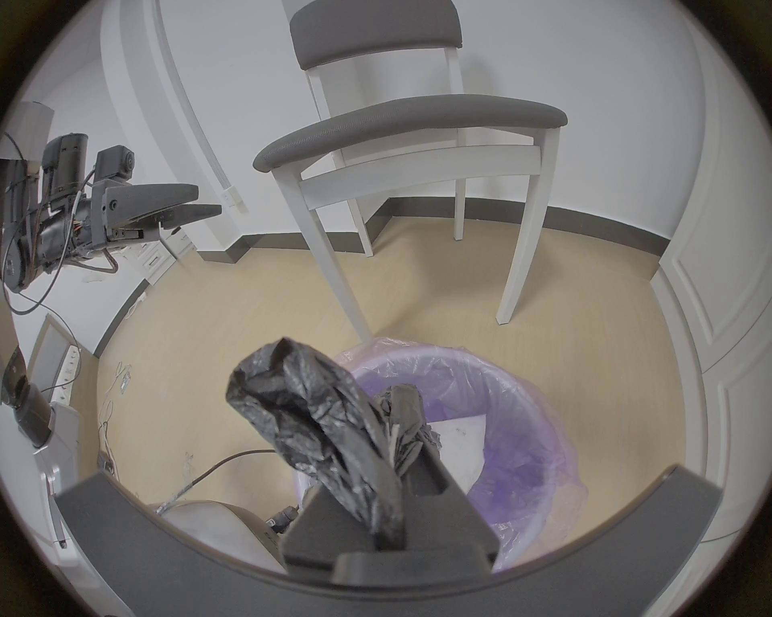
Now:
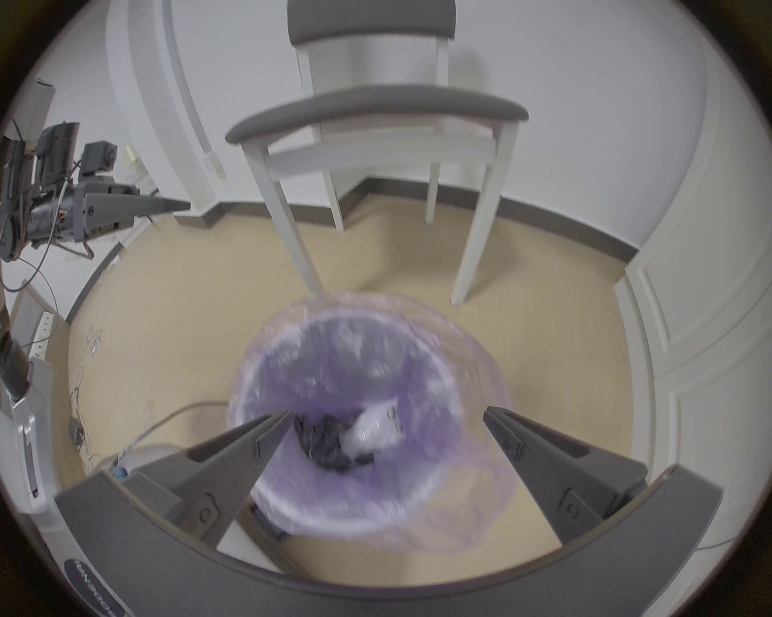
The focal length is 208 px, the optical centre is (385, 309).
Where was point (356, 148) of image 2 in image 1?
[400, 168]
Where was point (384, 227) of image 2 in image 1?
[414, 248]
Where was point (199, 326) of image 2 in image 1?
[233, 362]
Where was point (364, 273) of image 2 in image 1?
[402, 298]
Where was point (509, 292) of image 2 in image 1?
[553, 302]
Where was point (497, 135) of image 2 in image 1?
[540, 144]
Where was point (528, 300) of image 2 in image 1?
[573, 309]
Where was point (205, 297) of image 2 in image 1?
[237, 332]
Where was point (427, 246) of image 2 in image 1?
[461, 263]
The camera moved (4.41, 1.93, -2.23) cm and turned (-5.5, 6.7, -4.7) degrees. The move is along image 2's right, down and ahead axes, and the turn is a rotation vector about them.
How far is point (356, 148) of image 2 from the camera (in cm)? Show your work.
In image 1: (400, 168)
Lens distortion: too large to triangulate
Depth by eye ≈ 21.9 cm
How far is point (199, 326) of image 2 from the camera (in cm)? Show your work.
In image 1: (233, 362)
Lens distortion: too large to triangulate
Depth by eye ≈ 54.0 cm
